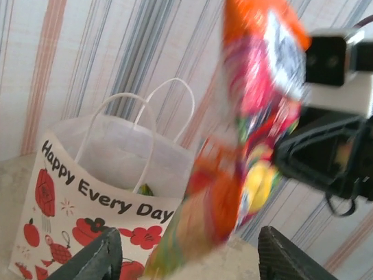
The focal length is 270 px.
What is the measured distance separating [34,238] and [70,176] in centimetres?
14.4

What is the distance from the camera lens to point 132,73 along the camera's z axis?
83.3 cm

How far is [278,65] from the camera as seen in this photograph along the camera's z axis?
0.418 feet

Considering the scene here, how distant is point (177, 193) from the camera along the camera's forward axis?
1.441 feet

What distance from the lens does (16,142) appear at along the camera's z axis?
0.622m

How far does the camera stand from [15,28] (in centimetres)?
49.2

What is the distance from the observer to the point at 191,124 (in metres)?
0.805

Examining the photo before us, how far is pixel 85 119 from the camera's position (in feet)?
1.292

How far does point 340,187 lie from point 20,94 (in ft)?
2.010

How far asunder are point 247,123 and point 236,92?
0.013 metres

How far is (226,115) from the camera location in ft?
0.354

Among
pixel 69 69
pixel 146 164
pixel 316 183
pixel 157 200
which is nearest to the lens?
pixel 316 183

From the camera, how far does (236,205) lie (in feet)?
0.349

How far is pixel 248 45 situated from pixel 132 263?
0.314m

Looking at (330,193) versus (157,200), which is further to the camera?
(157,200)

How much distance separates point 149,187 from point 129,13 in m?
0.499

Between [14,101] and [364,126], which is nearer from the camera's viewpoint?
[364,126]

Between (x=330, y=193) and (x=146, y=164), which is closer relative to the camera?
(x=330, y=193)

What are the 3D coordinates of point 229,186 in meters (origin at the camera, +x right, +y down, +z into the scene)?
(0.018, 0.019, 0.108)

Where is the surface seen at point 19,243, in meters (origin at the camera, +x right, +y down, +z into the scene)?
(-0.242, 0.150, 0.379)

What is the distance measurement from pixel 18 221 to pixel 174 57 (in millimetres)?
564

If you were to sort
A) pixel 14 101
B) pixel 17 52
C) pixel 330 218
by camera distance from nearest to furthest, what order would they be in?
1. pixel 17 52
2. pixel 14 101
3. pixel 330 218

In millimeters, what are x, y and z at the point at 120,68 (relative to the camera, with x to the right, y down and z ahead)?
(-200, -214, 812)
